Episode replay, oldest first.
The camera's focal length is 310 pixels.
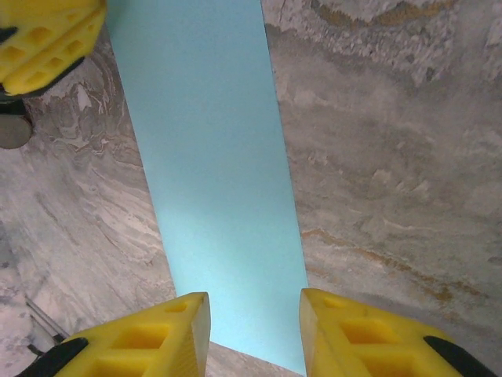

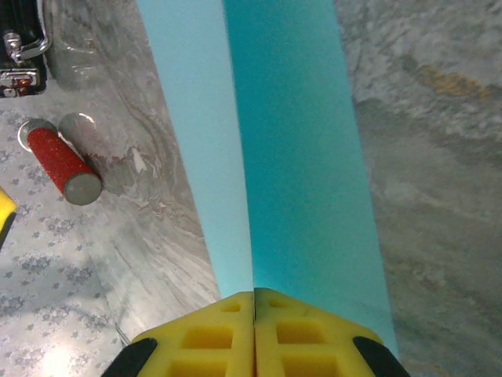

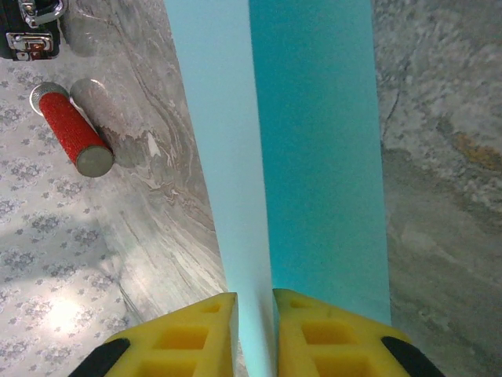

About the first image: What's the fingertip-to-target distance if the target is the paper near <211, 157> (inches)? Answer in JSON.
{"result_in": 3}
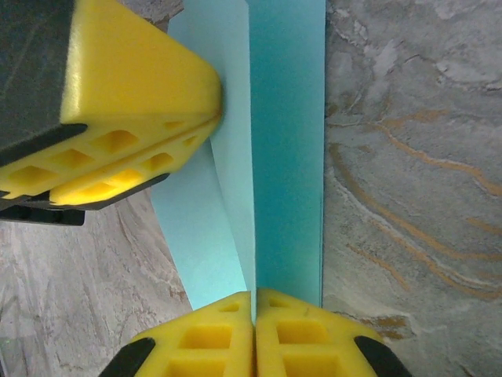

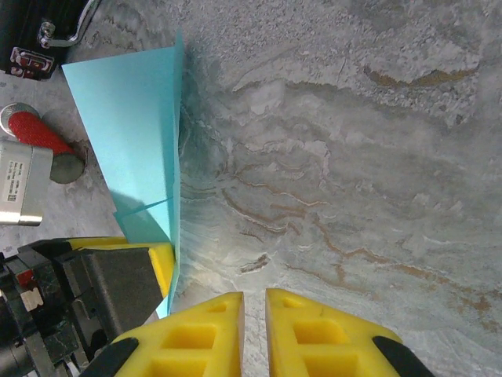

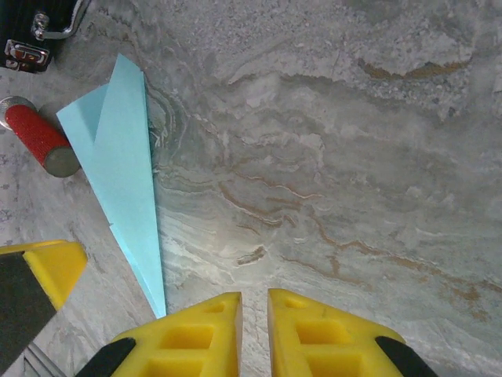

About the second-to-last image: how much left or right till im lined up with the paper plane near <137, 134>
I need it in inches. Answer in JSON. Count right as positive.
{"right_in": -3}
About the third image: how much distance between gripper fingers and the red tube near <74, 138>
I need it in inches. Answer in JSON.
{"result_in": 13}
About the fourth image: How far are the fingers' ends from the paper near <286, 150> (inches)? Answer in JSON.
{"result_in": 2}
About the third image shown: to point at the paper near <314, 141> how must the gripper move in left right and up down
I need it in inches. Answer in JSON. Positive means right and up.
{"right_in": 1, "up_in": 2}
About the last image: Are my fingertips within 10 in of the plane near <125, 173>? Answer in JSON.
{"result": true}
